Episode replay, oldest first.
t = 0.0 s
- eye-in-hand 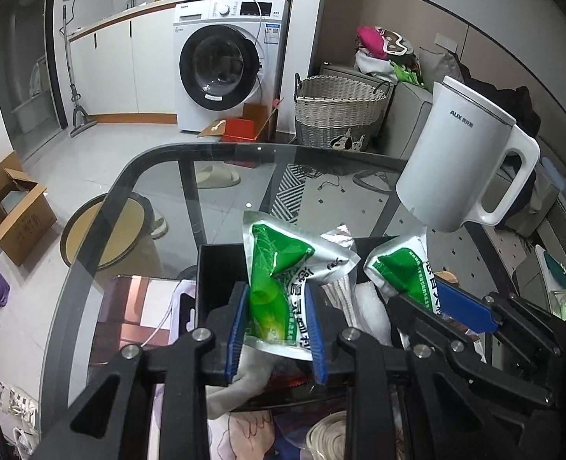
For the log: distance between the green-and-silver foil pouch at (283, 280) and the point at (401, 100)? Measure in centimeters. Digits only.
131.1
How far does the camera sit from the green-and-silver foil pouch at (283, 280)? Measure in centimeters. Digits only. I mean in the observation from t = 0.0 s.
11.8
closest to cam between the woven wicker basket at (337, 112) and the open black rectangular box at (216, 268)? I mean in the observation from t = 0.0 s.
open black rectangular box
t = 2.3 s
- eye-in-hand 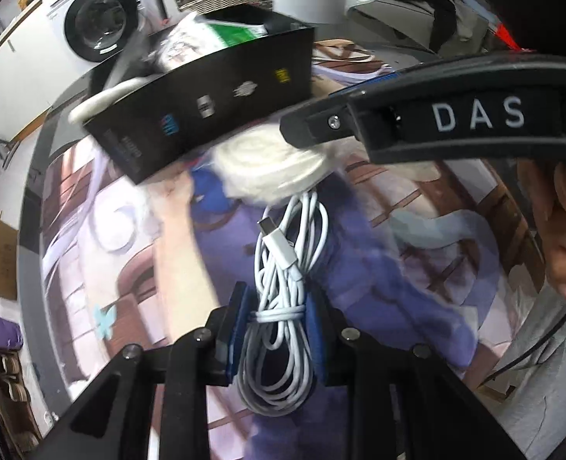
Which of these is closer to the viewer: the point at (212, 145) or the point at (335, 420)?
point at (335, 420)
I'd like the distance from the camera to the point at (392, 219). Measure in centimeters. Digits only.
15.2
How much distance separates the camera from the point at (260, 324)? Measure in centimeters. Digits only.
11.7
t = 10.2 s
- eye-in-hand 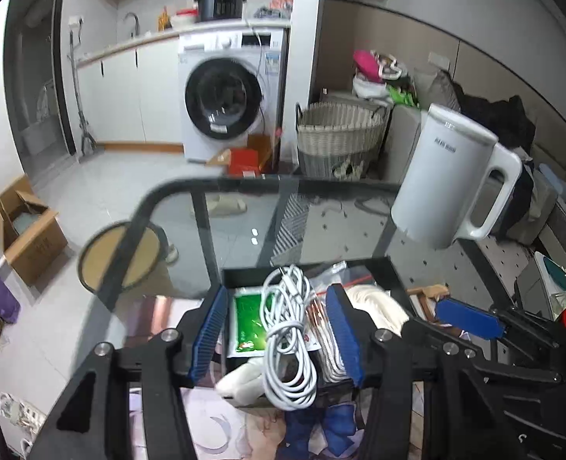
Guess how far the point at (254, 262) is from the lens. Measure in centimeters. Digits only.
35.4
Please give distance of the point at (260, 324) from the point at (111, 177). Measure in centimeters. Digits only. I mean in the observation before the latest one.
18.0
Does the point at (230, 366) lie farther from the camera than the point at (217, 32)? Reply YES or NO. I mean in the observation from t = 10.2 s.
NO.
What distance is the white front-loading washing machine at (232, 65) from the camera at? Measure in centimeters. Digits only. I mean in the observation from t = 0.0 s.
102.3
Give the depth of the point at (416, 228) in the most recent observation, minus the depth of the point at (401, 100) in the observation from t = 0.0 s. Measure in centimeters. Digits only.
-65.1
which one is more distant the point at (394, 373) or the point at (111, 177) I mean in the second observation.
point at (111, 177)
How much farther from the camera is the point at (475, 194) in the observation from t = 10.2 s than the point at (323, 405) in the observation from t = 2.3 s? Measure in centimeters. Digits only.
18.3
